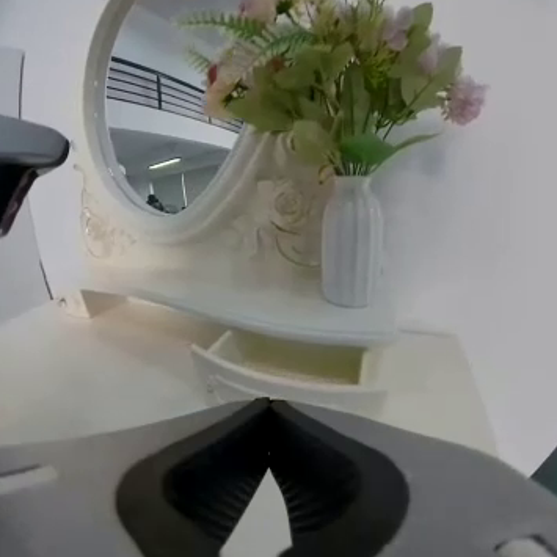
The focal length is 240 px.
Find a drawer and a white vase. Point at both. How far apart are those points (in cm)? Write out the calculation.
Drawer: at (294, 361), depth ≈ 24.7 cm
White vase: at (352, 240), depth ≈ 20.9 cm
Offset across the image ≈ 13.2 cm
Depth offset = 24.7 − 20.9 = 3.8 cm
Distance = √(offset across the image² + depth offset²) = √(13.2² + 3.8²) = 13.7 cm
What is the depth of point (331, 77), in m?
0.148
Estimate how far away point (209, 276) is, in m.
0.400
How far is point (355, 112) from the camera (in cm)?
17.0
